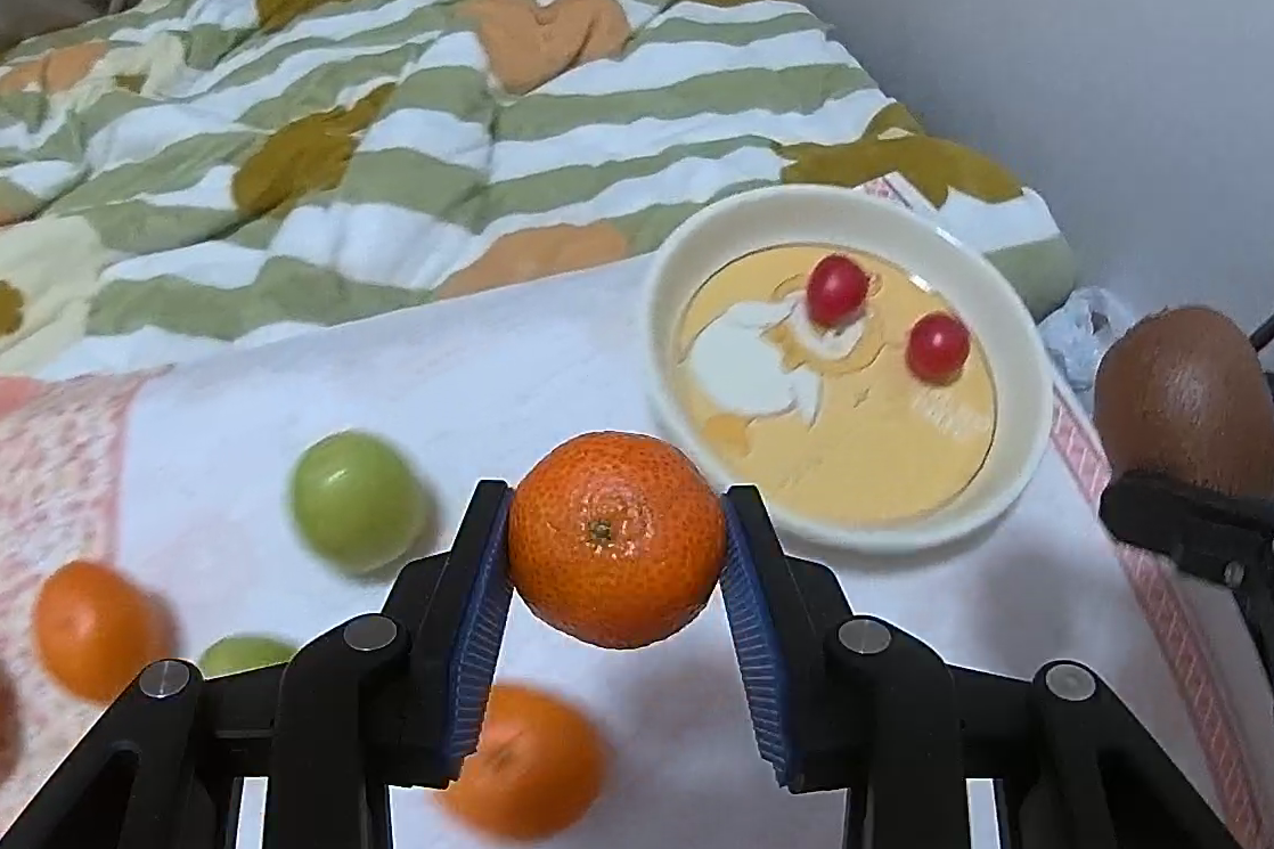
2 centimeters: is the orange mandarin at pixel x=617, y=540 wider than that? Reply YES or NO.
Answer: YES
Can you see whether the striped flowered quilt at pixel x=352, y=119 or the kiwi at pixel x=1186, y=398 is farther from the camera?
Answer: The striped flowered quilt
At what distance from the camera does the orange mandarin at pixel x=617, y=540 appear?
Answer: 9.7 centimeters
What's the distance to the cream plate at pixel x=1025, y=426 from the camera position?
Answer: 28.1 centimeters
